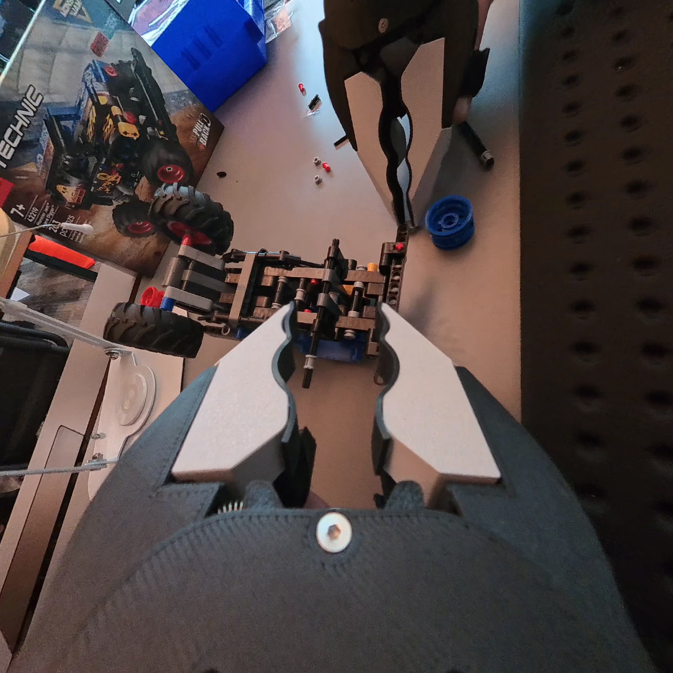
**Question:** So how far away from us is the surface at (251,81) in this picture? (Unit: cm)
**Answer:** It's 43.6 cm away.

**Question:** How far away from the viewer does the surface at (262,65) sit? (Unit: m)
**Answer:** 0.424 m, roughly.

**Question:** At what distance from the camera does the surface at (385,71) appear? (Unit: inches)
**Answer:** Close to 7.1 in.

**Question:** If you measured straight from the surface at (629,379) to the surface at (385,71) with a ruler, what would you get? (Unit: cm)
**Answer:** Approximately 22.1 cm.

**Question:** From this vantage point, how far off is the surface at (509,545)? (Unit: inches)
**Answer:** About 2.0 in.

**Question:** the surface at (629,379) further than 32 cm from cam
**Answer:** no

